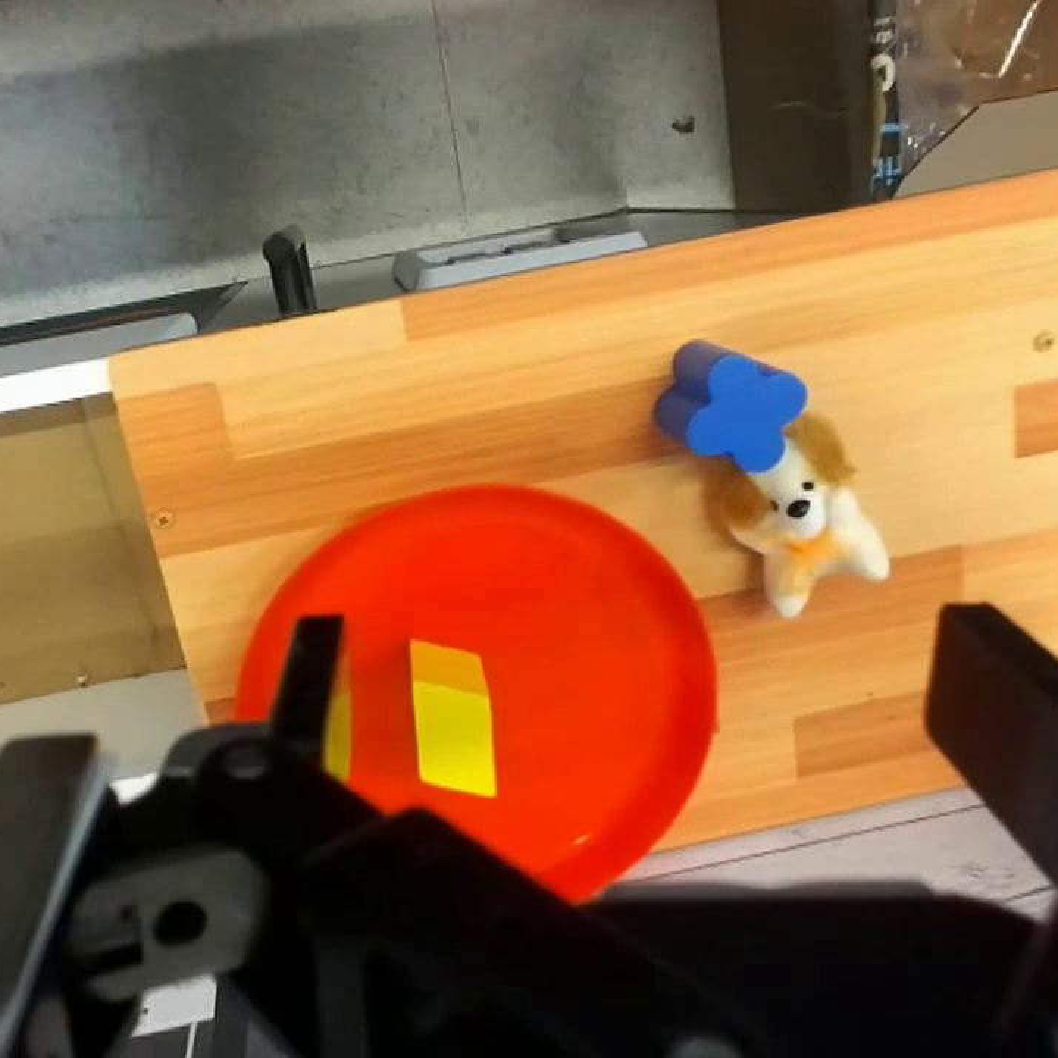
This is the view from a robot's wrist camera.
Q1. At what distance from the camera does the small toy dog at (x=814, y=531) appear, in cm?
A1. Somewhere near 37.1 cm.

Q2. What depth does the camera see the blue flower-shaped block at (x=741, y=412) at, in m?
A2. That's 0.360 m.

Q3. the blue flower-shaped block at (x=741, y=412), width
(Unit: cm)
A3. Something like 4.3 cm.

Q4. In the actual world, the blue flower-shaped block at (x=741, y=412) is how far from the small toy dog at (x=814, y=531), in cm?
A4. It comes to 5.0 cm.

